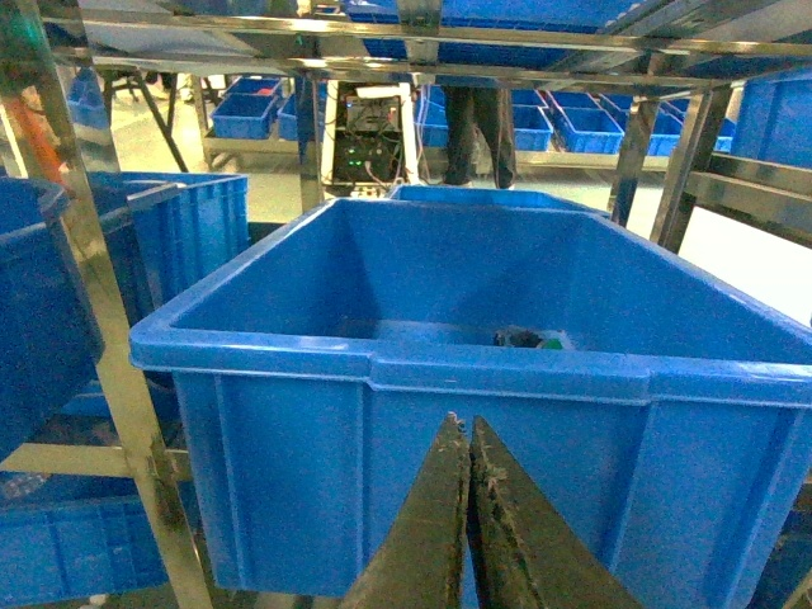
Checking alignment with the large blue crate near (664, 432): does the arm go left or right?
right
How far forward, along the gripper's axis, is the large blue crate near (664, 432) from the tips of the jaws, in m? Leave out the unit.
0.101
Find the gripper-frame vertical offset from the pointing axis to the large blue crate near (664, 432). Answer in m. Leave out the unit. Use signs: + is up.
-0.094
